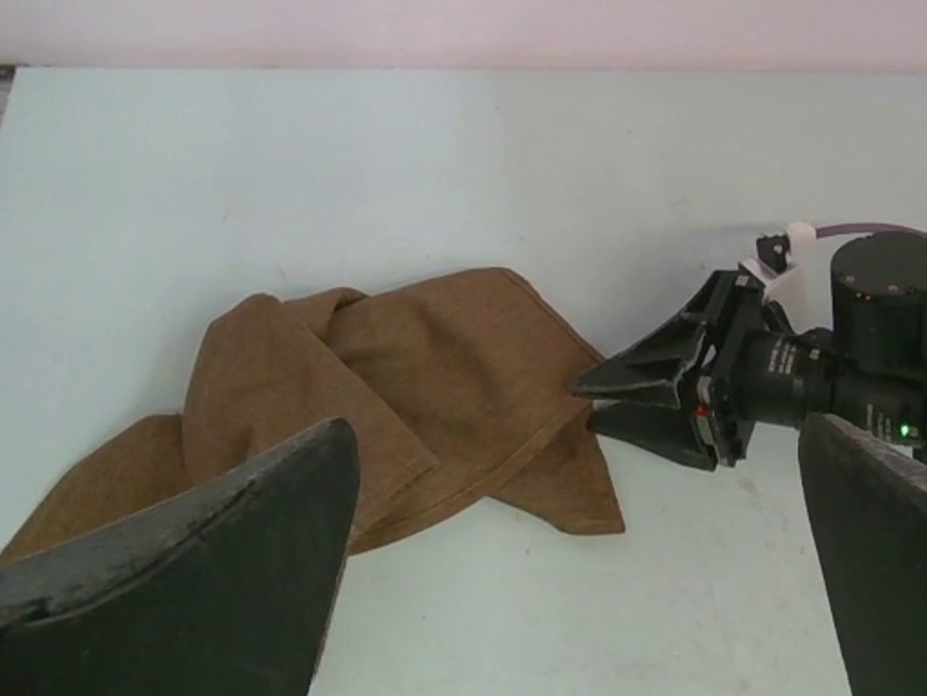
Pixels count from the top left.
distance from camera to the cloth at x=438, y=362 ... 50 cm.
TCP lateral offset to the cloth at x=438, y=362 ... 9 cm to the left.
